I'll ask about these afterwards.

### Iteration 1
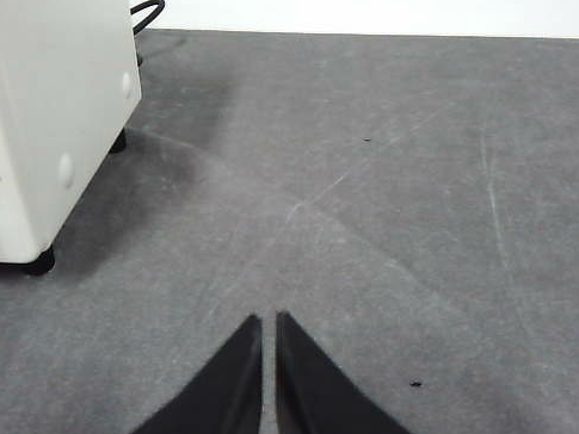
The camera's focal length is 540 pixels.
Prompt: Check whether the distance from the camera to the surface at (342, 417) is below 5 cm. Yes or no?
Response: No

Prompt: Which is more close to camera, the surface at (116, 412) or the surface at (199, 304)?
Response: The surface at (116, 412)


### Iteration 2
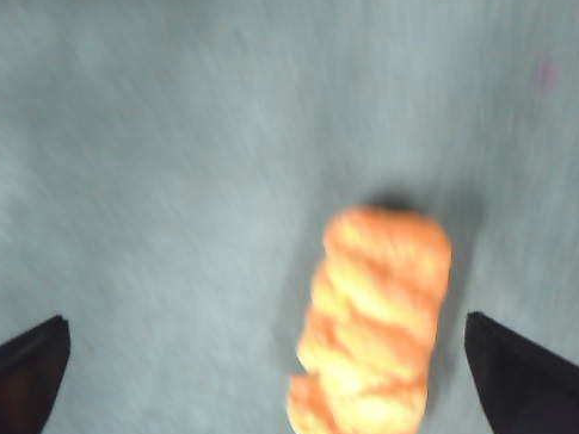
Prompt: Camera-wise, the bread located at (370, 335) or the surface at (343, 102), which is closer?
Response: The bread located at (370, 335)

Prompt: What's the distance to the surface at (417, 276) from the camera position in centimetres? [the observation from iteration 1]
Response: About 31.2 cm

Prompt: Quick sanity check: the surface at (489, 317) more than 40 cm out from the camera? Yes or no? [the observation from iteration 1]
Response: No


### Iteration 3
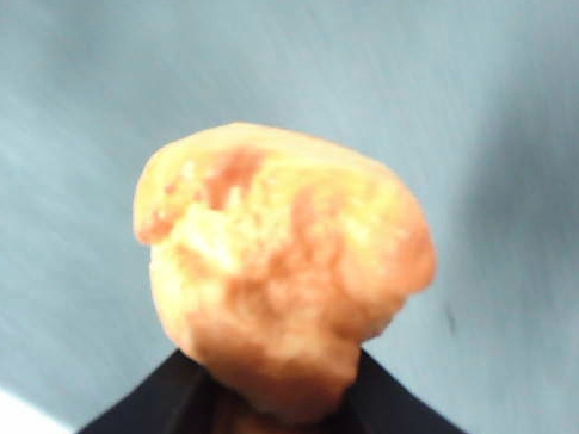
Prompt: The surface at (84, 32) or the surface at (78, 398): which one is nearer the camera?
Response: The surface at (78, 398)


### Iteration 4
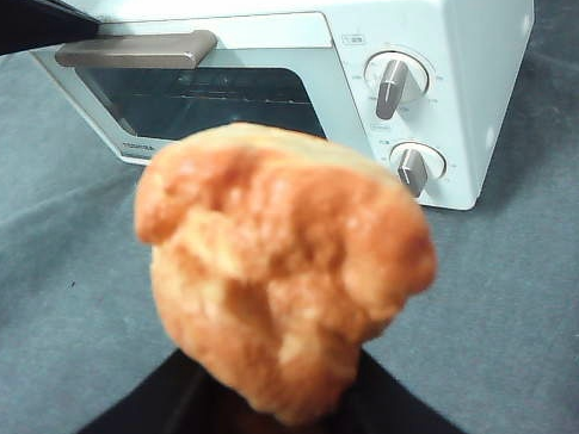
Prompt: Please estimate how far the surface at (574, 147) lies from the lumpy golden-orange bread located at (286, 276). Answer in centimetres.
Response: About 41.1 cm


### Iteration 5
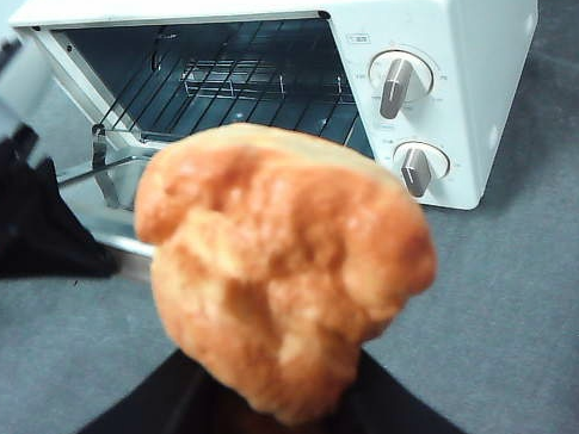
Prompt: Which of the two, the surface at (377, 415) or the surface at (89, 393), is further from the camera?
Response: The surface at (89, 393)

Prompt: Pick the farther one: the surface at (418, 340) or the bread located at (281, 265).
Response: The surface at (418, 340)


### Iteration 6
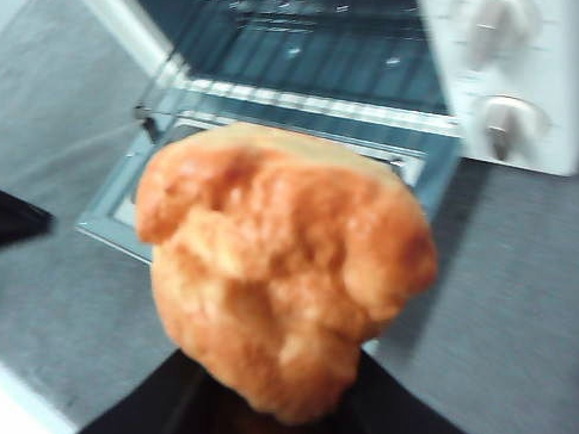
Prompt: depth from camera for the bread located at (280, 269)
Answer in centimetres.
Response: About 8.0 cm

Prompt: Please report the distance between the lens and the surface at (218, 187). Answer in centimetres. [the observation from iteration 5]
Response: About 8.2 cm

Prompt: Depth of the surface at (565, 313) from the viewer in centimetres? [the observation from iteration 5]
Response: About 35.6 cm

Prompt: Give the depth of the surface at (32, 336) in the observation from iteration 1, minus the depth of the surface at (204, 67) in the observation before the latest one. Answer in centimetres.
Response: -32.5 cm

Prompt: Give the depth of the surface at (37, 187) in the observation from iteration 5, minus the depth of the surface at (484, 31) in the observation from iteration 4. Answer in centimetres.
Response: 6.0 cm

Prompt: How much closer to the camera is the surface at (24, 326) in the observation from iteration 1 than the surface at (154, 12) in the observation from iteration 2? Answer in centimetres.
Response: 5.9 cm

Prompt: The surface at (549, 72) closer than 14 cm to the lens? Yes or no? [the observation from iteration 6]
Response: No

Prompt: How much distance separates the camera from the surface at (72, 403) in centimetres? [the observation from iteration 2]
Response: About 31.2 cm

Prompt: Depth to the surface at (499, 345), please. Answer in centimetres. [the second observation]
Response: About 10.6 cm

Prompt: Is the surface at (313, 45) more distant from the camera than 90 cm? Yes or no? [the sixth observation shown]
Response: No

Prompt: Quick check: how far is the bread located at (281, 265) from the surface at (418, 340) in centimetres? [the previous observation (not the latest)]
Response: About 32.0 cm

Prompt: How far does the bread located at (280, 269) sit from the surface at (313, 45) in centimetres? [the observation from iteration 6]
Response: About 43.2 cm

